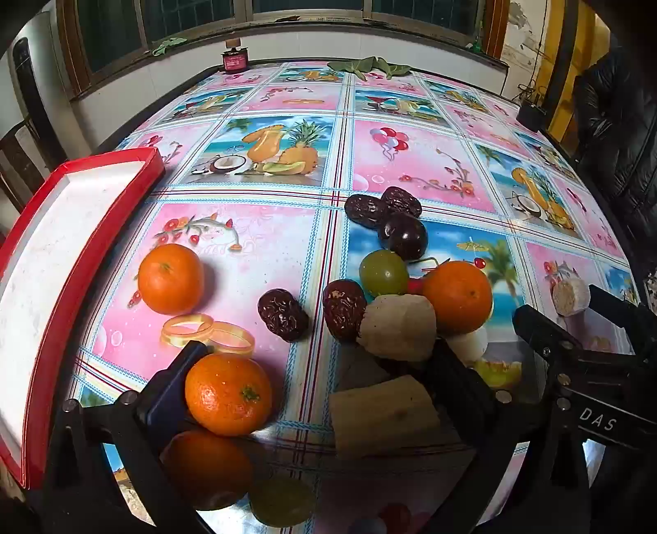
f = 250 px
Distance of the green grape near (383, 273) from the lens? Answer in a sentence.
It's about 0.114 m away.

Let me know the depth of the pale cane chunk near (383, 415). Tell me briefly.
Depth: 0.073 m.

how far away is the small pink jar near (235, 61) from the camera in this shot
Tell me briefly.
0.398 m from the camera.

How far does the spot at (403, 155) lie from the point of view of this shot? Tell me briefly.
0.203 m.

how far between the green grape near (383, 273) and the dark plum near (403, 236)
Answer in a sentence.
My estimate is 0.025 m.

